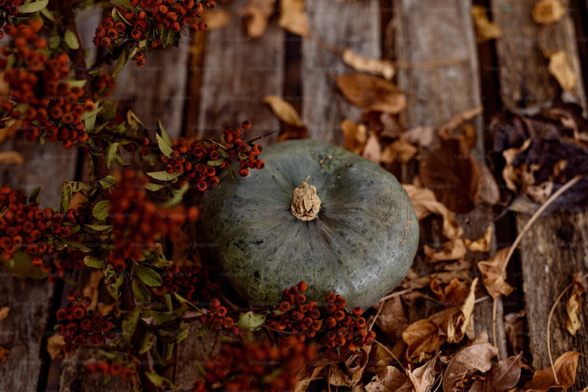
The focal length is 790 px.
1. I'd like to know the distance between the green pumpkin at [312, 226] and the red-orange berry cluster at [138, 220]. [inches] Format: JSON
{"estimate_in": 6.9}
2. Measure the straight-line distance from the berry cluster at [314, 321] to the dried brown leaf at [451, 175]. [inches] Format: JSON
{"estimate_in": 9.2}
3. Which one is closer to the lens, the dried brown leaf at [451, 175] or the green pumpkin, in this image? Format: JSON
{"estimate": "green pumpkin"}
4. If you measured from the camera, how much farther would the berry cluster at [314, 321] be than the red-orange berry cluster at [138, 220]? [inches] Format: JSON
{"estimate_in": 3.2}
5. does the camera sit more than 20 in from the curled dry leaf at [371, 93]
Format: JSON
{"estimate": true}
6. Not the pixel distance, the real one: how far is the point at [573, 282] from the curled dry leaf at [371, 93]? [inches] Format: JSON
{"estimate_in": 10.4}
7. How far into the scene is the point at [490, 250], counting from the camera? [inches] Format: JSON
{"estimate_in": 28.4}
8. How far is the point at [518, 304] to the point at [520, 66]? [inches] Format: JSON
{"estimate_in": 9.8}
